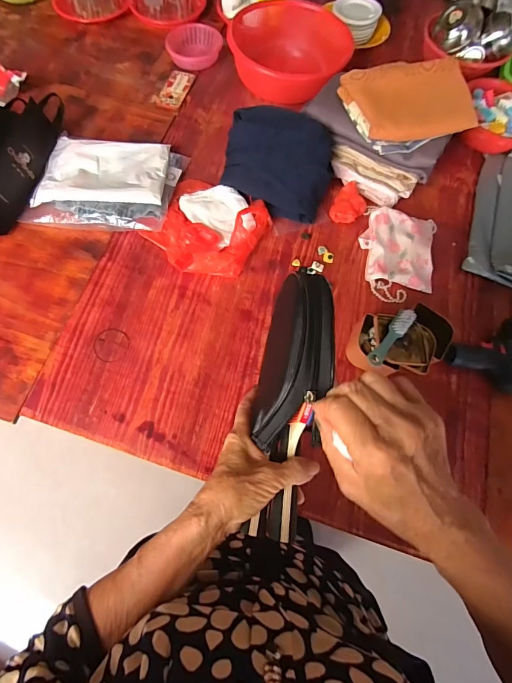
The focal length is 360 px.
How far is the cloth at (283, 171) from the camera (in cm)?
88.8
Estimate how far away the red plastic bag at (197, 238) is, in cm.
86.3
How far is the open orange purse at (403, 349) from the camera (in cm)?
75.9
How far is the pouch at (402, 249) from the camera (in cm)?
86.6
